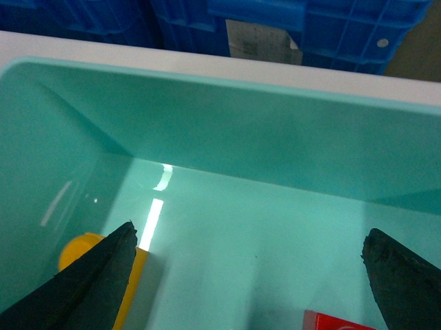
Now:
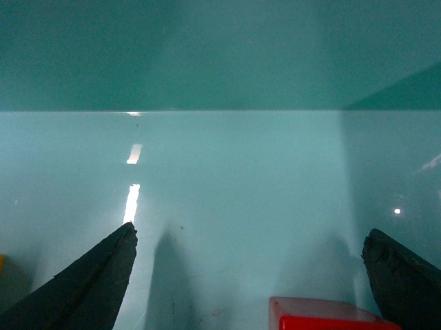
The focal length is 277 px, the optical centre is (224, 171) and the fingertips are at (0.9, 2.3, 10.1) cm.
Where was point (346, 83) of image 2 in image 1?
[374, 184]
